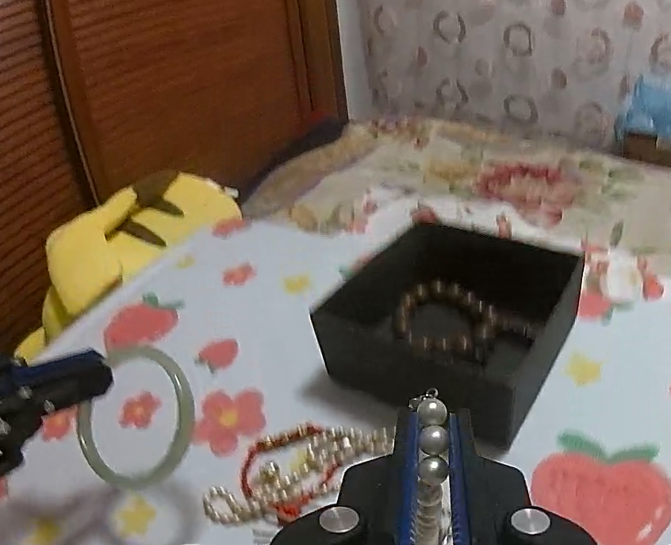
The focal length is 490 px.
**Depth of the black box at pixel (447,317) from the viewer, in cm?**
The black box at pixel (447,317) has a depth from the camera of 34.5 cm.

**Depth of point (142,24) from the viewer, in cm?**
Point (142,24) has a depth from the camera of 90.6 cm.

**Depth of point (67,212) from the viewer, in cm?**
Point (67,212) has a depth from the camera of 91.9 cm.

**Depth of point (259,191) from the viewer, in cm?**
Point (259,191) has a depth from the camera of 117.3 cm.

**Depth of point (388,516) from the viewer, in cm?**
Point (388,516) has a depth from the camera of 8.0 cm.

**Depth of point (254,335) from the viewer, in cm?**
Point (254,335) has a depth from the camera of 37.4 cm.

